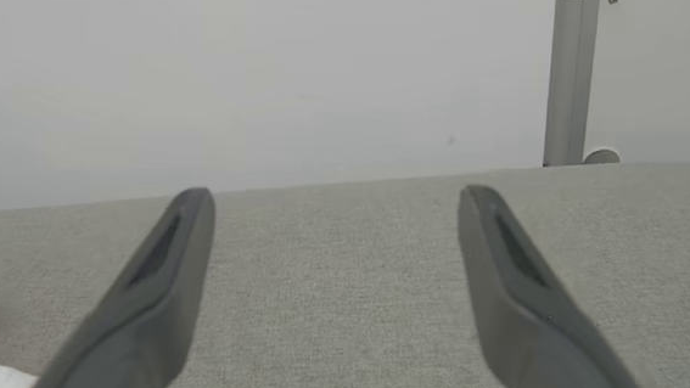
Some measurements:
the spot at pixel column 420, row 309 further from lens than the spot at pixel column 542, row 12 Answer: no
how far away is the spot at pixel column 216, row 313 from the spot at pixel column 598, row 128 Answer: Measured in 3D, the distance from the spot at pixel column 598, row 128 to the spot at pixel column 216, row 313 is 533 millimeters.
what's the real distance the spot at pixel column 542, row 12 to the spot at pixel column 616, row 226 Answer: Between the spot at pixel column 542, row 12 and the spot at pixel column 616, row 226, the distance is 256 millimeters.
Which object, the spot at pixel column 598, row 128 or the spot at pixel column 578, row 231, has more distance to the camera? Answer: Checking the spot at pixel column 598, row 128 against the spot at pixel column 578, row 231, the farther from the camera turns out to be the spot at pixel column 598, row 128.
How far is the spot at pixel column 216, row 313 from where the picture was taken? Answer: From the viewpoint of this photo, the spot at pixel column 216, row 313 is 340 millimeters away.
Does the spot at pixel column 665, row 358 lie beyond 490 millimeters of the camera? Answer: no
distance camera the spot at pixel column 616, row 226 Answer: The spot at pixel column 616, row 226 has a depth from the camera of 396 millimeters.
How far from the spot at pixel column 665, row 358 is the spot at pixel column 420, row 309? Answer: In the real scene, the spot at pixel column 420, row 309 and the spot at pixel column 665, row 358 are separated by 117 millimeters, point to point.
